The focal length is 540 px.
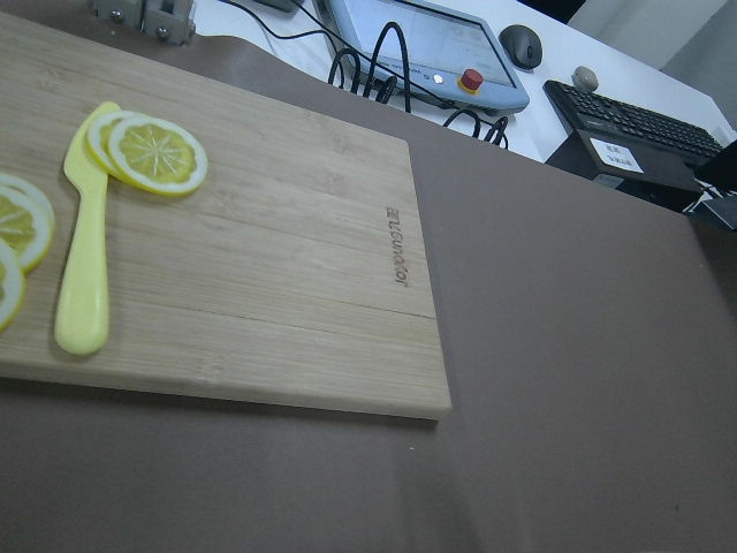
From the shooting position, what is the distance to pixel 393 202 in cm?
40.4

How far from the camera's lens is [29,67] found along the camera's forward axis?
330mm

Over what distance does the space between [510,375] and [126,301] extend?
255mm

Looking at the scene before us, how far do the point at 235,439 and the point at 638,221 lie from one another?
19.67 inches

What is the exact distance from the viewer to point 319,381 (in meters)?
0.29

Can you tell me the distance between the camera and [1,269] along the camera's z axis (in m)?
0.24

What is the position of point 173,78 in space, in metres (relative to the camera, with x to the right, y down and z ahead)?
(-0.138, -0.142, 0.378)

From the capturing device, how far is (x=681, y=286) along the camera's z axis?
549 mm

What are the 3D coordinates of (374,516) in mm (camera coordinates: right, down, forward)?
(3, 125, 283)

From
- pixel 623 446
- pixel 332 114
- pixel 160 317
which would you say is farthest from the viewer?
pixel 332 114

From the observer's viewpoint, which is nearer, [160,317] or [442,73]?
[160,317]

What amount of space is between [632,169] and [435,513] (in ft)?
2.02

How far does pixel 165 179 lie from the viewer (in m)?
0.31

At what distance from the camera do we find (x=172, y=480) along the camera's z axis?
0.825 ft

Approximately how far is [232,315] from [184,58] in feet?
0.77

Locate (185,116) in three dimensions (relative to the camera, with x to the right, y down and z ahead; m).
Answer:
(-0.124, -0.110, 0.362)

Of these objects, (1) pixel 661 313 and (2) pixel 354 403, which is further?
(1) pixel 661 313

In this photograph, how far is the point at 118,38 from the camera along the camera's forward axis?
39.4cm

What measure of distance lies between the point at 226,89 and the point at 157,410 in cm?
24.3

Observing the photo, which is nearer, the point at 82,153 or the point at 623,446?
the point at 82,153

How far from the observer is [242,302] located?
0.988 feet

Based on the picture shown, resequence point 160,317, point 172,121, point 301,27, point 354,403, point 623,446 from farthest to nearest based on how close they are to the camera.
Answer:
1. point 301,27
2. point 623,446
3. point 172,121
4. point 354,403
5. point 160,317

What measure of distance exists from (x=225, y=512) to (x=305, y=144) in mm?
257
